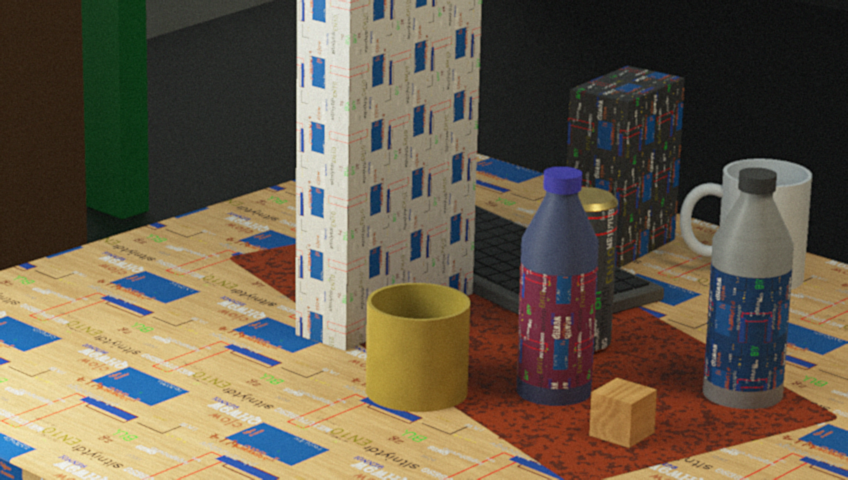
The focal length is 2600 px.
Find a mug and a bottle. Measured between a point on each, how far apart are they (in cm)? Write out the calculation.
Mug: at (417, 347), depth ~ 205.0 cm
Bottle: at (749, 299), depth ~ 205.7 cm
Gap across the image ~ 26.5 cm
Depth gap = 205.7 - 205.0 = 0.7 cm
Straight-line distance = sqrt(gap across the image**2 + depth gap**2) = sqrt(26.5**2 + 0.7**2) = 26.5 cm
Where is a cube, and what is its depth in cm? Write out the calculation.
Location: (623, 412)
Edges: (621, 444), (624, 380)
Span in pixels = sqrt((624 - 621)**2 + (444 - 380)**2) = 64 px
Physical span ~ 5.2 cm
Depth = focal length * physical span / span in pixels = 2600 * 5.2 / 64 = 211.2 cm
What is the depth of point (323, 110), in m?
2.129
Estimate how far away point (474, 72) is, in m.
2.241
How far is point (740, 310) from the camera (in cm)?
206.2
